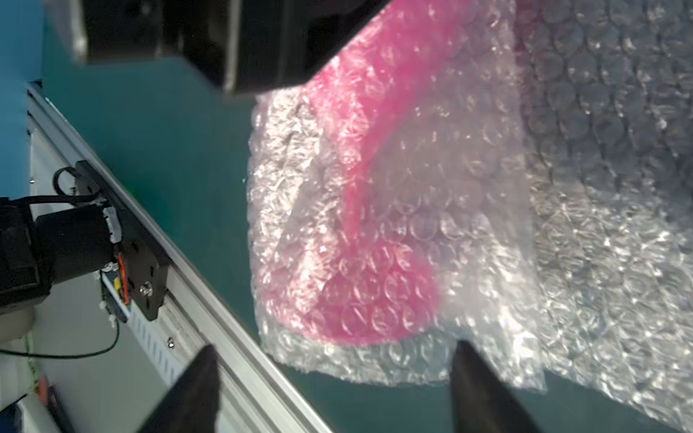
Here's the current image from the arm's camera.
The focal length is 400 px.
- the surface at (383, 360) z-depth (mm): 162
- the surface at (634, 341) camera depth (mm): 155
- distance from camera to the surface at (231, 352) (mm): 323
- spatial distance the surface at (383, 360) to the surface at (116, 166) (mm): 364
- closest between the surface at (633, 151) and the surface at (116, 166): surface at (633, 151)
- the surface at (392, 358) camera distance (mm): 161
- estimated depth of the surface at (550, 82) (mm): 150
